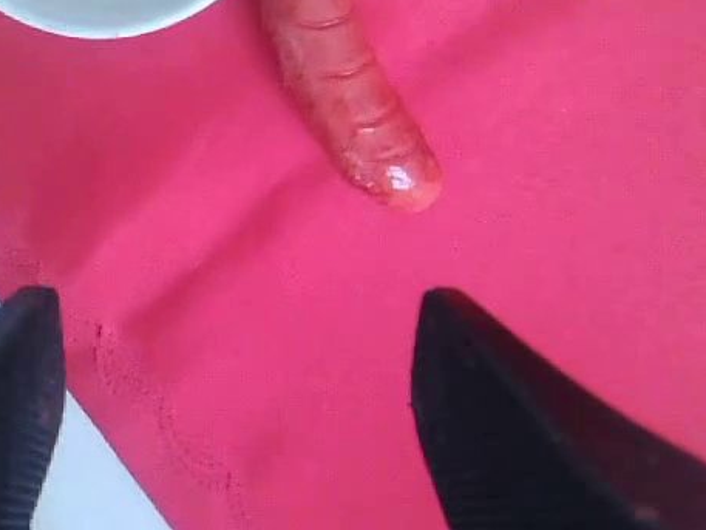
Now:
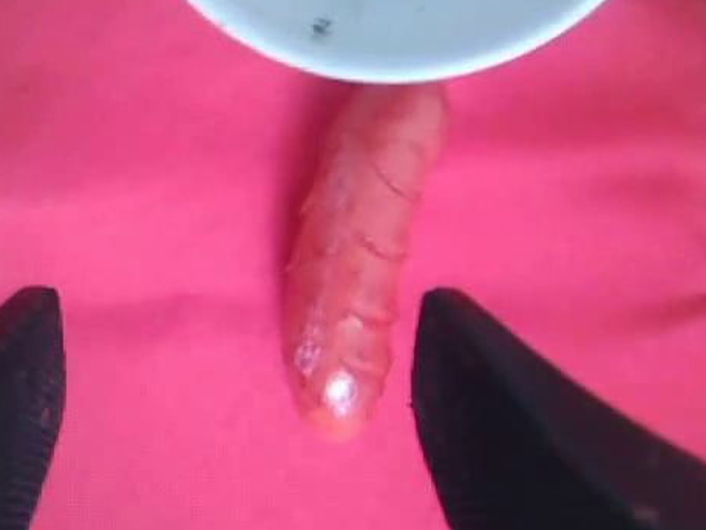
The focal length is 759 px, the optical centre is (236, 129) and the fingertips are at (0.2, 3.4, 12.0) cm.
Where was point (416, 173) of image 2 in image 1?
[333, 4]
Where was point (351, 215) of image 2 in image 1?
[308, 67]
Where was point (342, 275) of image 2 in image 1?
[333, 109]
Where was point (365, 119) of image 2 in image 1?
out of view
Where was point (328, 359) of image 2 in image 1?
[369, 166]
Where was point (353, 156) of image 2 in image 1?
[283, 28]
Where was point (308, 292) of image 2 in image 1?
[324, 135]
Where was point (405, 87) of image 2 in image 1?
out of view
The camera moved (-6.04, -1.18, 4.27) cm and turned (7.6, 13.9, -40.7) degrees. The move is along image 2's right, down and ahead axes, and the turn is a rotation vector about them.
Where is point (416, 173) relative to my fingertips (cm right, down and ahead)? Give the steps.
In image 1: (333, 4)
Lens distortion: small
With the camera's turn undone = (333, 4) rotated by (-7.6, -13.9, 40.7) degrees = (186, 128)
Shift in x = 186 - 416 = -230 px
Pixels from centre = 186 - 236 = -50 px
Depth = (focal length · move right - pixels from centre · move ahead) / shift = (759 · (-6.04) - (-50) · 4.27) / (-230) = (-4584.36 - (-213.5)) / (-230) = -4370.86 / (-230) = 19.0 cm
Right of the camera = (x - centre x) · depth / focal length = (416 - 236) · 19.0 / 759 = 4.5 cm
Down from the camera = (y - centre y) · depth / focal length = (173 - 129) · 19.0 / 759 = 1.1 cm
Offset = (right, down, depth) - fingertips = (4.5, 1.1, 19.0) - (0.2, 3.4, 12.0) = (4.3, -2.3, 7.0) cm
Between the fingers? no
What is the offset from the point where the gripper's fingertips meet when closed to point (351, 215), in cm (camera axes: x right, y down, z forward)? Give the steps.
In image 1: (308, 67)
Lens distortion: small
With the camera's turn undone = (308, 67) rotated by (-7.6, -13.9, 40.7) degrees = (126, 159)
Shift in x = 126 - 351 = -225 px
Pixels from centre = 126 - 236 = -110 px
Depth = (focal length · move right - pixels from centre · move ahead) / shift = (759 · (-6.04) - (-110) · 4.27) / (-225) = (-4584.36 - (-469.7)) / (-225) = -4114.66 / (-225) = 18.3 cm
Right of the camera = (x - centre x) · depth / focal length = (351 - 236) · 18.3 / 759 = 2.8 cm
Down from the camera = (y - centre y) · depth / focal length = (215 - 129) · 18.3 / 759 = 2.1 cm
Offset = (right, down, depth) - fingertips = (2.8, 2.1, 18.3) - (0.2, 3.4, 12.0) = (2.6, -1.3, 6.3) cm
Between the fingers? no
